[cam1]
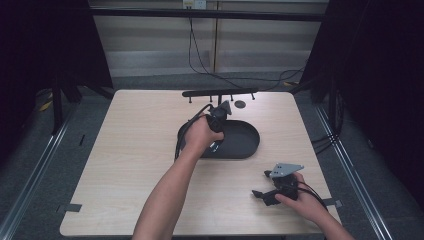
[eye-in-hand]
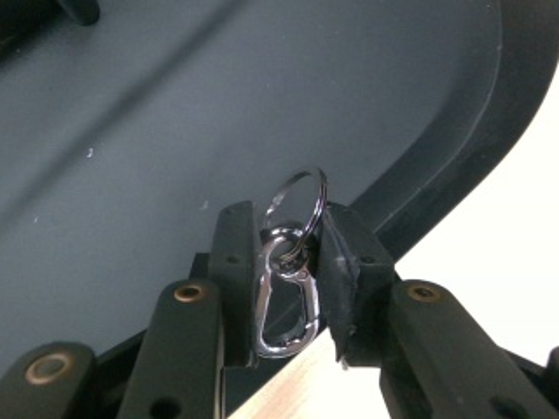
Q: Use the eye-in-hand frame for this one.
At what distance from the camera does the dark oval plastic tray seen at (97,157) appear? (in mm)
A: 141 millimeters.
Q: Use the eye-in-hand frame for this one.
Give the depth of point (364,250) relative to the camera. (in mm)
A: 85 millimeters.
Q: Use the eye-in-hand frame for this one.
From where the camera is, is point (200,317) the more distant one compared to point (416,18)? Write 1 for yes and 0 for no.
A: 0
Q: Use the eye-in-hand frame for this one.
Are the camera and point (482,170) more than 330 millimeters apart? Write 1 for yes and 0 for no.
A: 0
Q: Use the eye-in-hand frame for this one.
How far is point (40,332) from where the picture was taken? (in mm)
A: 141 millimeters.
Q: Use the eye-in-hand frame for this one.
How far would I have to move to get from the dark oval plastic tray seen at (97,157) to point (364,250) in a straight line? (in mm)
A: 109 millimeters.
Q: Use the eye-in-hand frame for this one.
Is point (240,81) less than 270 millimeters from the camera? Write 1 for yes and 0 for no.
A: 1
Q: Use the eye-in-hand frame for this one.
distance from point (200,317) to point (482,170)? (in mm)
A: 126 millimeters.
